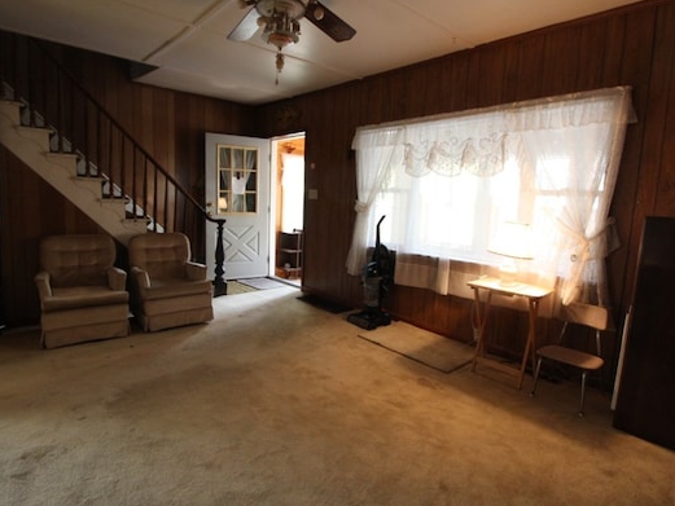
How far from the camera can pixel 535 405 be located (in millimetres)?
2767

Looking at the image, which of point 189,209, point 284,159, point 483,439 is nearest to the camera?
point 483,439

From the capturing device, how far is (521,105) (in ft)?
10.7

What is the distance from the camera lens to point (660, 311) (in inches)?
93.7

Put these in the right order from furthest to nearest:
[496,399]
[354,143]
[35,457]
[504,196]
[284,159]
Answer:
1. [284,159]
2. [354,143]
3. [504,196]
4. [496,399]
5. [35,457]

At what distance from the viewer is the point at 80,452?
6.52 ft

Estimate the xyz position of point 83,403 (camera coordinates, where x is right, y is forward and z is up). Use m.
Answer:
(-1.62, 2.45, -0.96)

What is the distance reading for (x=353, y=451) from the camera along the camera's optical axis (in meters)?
2.15

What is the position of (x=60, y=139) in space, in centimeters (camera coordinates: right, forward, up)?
(-287, 396, 118)

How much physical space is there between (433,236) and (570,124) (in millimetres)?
1444

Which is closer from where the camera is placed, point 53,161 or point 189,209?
point 53,161

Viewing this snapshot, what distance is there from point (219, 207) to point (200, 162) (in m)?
0.74

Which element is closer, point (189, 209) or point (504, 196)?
point (504, 196)

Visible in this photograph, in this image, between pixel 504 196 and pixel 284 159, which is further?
pixel 284 159

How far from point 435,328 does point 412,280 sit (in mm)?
528

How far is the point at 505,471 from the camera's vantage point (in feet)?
6.78

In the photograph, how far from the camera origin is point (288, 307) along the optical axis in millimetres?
4796

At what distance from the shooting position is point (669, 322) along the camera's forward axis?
2.35m

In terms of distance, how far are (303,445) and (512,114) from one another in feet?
9.61

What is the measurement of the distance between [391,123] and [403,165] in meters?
0.47

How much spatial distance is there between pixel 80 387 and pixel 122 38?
2.97 meters

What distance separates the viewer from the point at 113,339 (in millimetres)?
3487

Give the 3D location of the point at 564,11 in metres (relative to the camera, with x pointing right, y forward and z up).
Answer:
(1.58, 2.87, 1.69)
